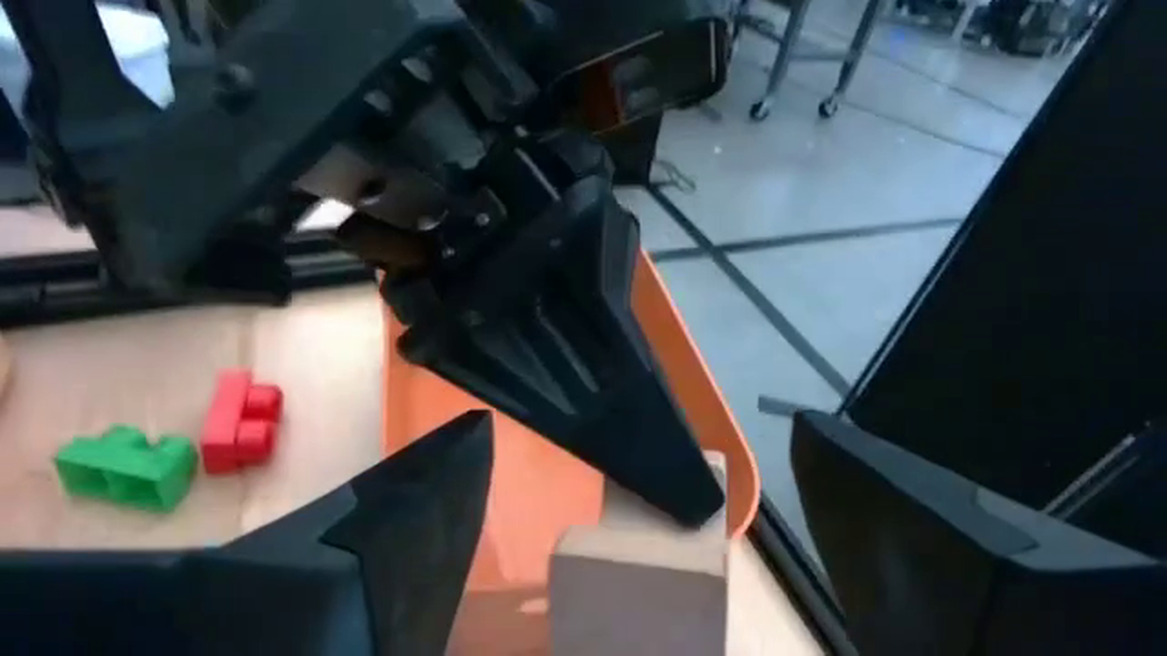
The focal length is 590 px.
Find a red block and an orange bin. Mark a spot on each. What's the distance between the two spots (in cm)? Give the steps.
Red block: at (237, 443), depth: about 36.6 cm
Orange bin: at (544, 485), depth: about 40.0 cm
Difference across the image: about 19.2 cm
Depth difference = 40.0 - 36.6 = 3.4 cm
Distance = sqrt(difference across the image^2 + depth difference^2) = sqrt(19.2^2 + 3.4^2) = 19.5 cm
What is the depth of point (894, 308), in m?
2.117
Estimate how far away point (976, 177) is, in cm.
316.1
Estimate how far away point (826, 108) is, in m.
3.512
